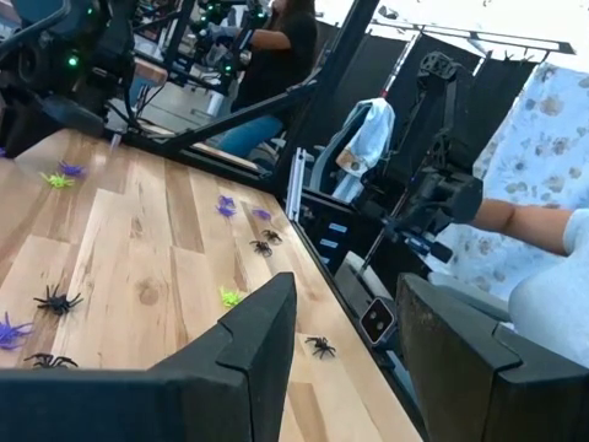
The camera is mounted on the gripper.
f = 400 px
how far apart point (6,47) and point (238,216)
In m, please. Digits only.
0.352
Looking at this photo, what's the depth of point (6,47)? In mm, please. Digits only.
408
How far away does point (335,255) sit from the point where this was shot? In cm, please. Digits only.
94.8
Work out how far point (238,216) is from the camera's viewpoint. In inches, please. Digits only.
25.5
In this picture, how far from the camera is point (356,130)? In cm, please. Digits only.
215.9
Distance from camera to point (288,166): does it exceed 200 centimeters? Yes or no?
No.
